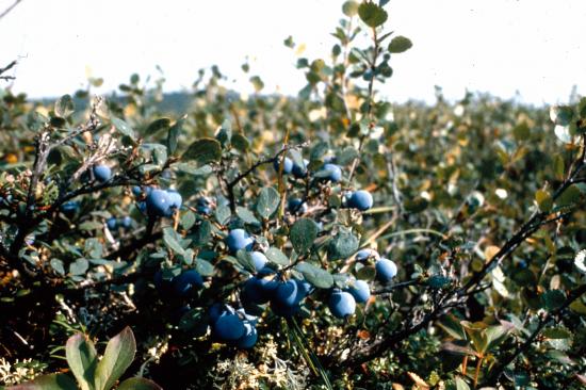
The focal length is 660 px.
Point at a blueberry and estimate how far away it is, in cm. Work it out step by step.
Pixel: (258, 290)
Edge pixels: (241, 294), (278, 285)
Size in the image = sqrt((278 - 241)^2 + (294 - 285)^2) = 38 px
Actual size ≈ 1.1 cm
Depth = focal length * actual size / size in the image = 660 * 1.1 / 38 = 19.1 cm
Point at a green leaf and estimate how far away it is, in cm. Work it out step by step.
Pixel: (204, 151)
Edge pixels: (181, 156), (221, 148)
Size in the image = sqrt((221 - 181)^2 + (156 - 148)^2) = 41 px
Actual size ≈ 1.3 cm
Depth = focal length * actual size / size in the image = 660 * 1.3 / 41 = 20.9 cm
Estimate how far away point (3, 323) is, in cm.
22.1
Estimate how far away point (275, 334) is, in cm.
23.6
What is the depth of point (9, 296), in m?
0.22
